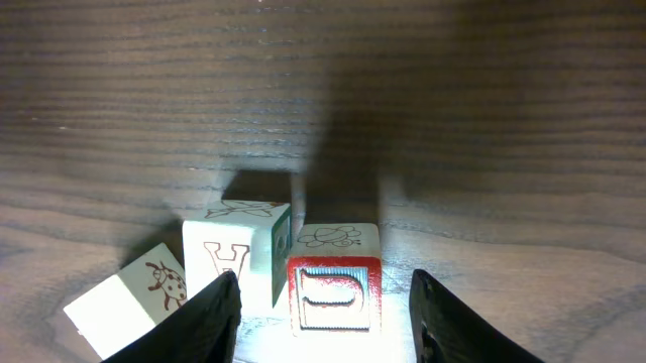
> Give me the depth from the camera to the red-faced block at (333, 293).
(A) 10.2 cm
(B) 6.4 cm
A
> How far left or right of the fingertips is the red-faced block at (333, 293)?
right 0.4 cm
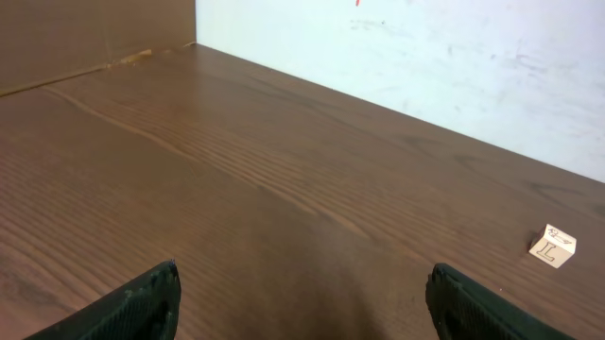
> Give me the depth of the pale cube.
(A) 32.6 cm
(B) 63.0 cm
A
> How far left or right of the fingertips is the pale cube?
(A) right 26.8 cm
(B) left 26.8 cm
A
